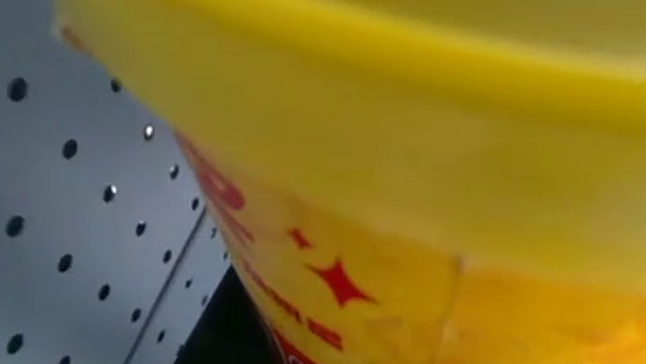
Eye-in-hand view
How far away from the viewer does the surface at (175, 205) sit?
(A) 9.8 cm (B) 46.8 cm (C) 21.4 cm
(C)
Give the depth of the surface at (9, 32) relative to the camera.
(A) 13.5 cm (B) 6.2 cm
(A)
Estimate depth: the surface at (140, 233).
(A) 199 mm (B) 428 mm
(A)
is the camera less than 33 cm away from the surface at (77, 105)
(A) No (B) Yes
(B)
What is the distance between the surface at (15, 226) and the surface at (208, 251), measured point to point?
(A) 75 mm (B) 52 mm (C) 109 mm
(C)
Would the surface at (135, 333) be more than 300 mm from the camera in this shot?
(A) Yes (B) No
(B)
